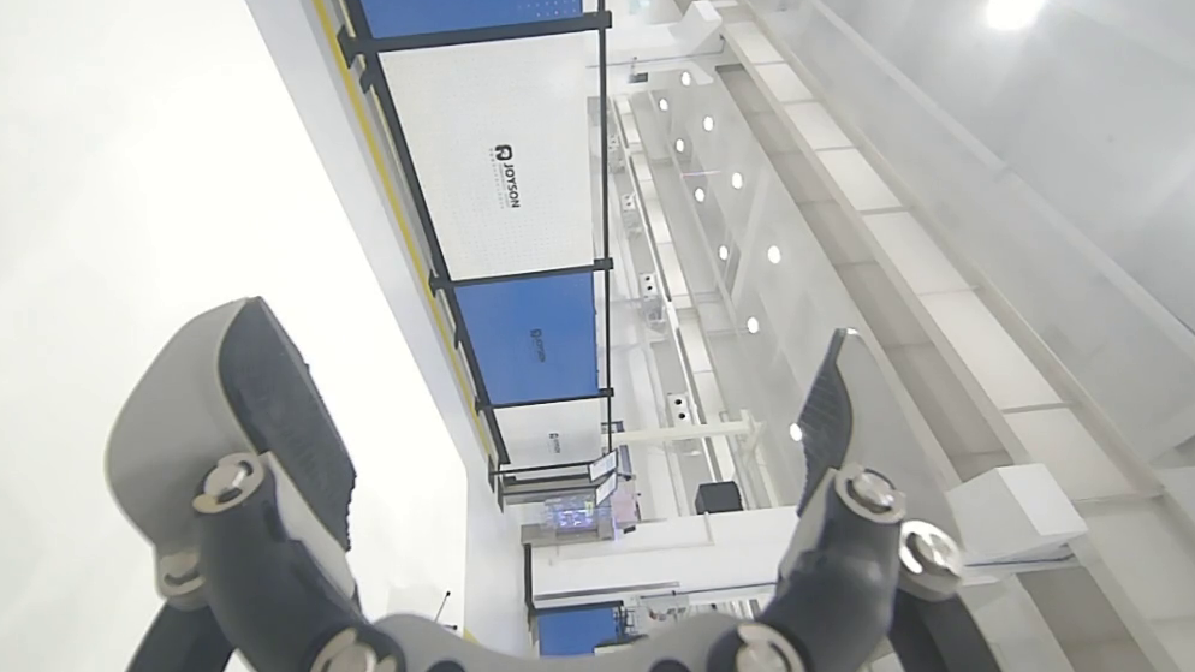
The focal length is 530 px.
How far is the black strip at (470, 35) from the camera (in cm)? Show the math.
True size ≈ 107.2 cm
Edge pixels: (353, 49), (611, 19)
Size in pixels = √((611 - 353)² + (49 - 19)²) = 260 px
Depth = focal length · true size / size in pixels = 530 · 107.2 / 260 = 218.5 cm
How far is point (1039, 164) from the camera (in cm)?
332.6
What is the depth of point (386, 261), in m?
2.478
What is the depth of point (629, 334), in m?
5.793
